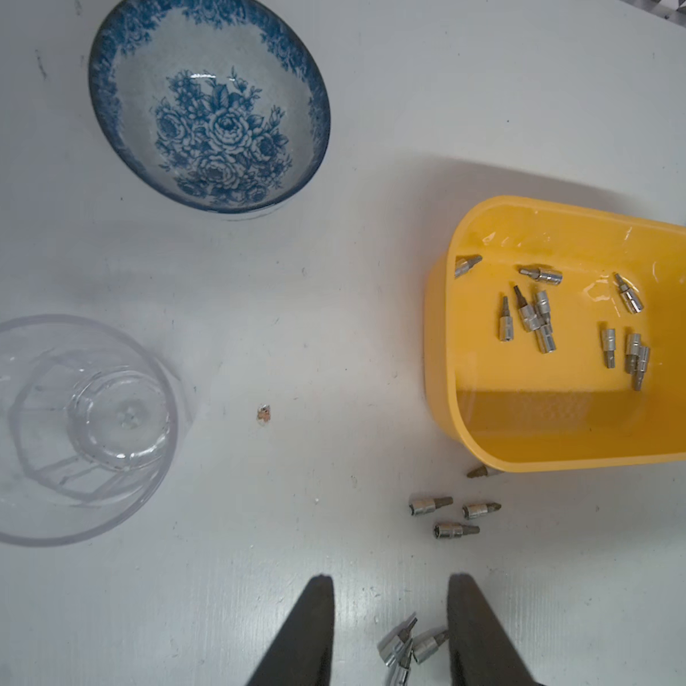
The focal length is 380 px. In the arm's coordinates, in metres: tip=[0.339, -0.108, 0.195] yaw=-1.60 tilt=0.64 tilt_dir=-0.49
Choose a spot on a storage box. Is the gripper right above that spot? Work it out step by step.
Storage box: pixel (445, 333)
Spot straight below the gripper: (277, 460)
Offset right in the image ≈ 0.093 m
Offset up in the image ≈ 0.077 m
Image right, in the arm's axes = (cos(yaw), sin(yaw)) = (cos(-1.60), sin(-1.60)) = (-0.029, -1.000)
Image up, in the arm's axes = (-sin(yaw), cos(yaw)) = (1.000, -0.029)
Move = offset right · image right + offset up · image up = 0.093 · (-0.029, -1.000) + 0.077 · (1.000, -0.029) = (0.074, -0.095) m
Goal = tip + move = (0.339, -0.108) + (0.074, -0.095) = (0.413, -0.203) m
Length of the move = √(0.074² + (-0.095)²) = 0.120 m
Lined up (within 0.02 m)? 0.120 ≥ 0.02, so no
